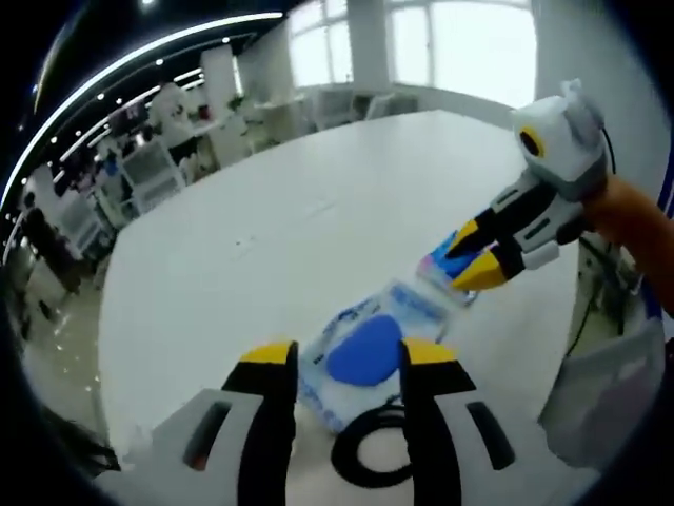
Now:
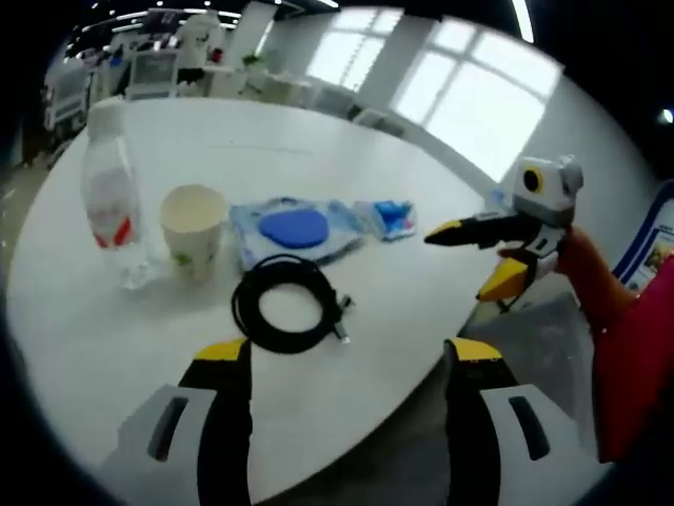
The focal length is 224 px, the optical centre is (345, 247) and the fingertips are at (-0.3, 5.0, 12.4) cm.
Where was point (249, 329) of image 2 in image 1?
[349, 476]
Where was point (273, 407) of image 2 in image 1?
out of view
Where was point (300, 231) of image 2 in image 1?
[374, 357]
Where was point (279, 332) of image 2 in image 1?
[381, 475]
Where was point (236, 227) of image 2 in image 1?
[304, 388]
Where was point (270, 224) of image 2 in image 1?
[339, 364]
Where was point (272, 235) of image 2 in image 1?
[346, 378]
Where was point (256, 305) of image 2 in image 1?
[355, 457]
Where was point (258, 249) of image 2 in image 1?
[338, 405]
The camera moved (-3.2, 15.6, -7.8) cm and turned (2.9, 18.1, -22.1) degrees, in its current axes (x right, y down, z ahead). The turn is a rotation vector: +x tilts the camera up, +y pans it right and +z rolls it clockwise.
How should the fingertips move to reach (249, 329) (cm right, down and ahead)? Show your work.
Same point in image 1: (349, 476)
Lens distortion: too large to triangulate
Depth ≈ 18.5 cm
Right of the camera ≈ -9.0 cm
Down from the camera ≈ 7.6 cm
Offset = (right, down, depth) - fingertips = (-9.0, 7.6, 18.5) - (-0.3, 5.0, 12.4) = (-8.7, 2.6, 6.1) cm
Between the fingers? no
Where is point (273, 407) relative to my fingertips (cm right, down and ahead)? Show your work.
Same point in image 1: out of view, so can't triangulate
Depth ≈ 14.6 cm
Right of the camera ≈ -6.1 cm
Down from the camera ≈ 13.5 cm
Offset = (right, down, depth) - fingertips = (-6.1, 13.5, 14.6) - (-0.3, 5.0, 12.4) = (-5.8, 8.5, 2.2) cm
Between the fingers? no
